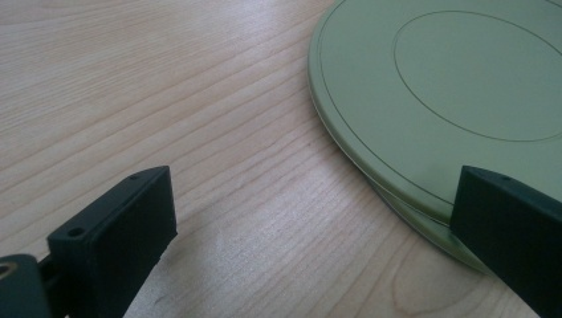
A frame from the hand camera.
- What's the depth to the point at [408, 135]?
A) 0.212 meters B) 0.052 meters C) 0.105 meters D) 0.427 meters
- C
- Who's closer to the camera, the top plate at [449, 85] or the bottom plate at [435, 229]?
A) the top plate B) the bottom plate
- B
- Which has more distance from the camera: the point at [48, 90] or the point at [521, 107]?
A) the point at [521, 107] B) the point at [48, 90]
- B
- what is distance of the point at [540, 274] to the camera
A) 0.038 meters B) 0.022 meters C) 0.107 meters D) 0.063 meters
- D
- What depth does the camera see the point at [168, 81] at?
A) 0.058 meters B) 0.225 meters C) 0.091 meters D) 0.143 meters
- D
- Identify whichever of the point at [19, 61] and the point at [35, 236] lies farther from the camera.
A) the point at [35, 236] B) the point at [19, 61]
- B
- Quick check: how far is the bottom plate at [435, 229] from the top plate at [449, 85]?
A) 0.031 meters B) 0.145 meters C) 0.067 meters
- C
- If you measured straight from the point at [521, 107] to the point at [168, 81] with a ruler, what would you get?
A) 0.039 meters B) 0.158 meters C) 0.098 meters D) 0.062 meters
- B
